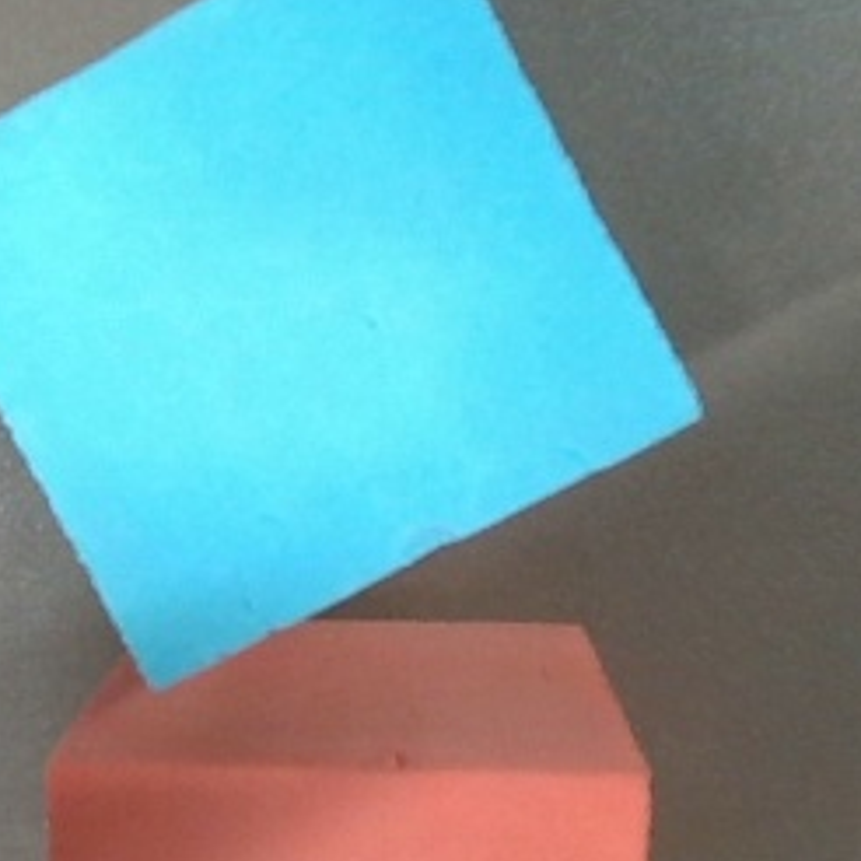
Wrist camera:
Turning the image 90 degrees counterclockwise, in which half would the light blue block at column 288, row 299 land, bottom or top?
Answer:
bottom
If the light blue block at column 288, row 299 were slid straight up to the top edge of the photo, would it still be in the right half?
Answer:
no
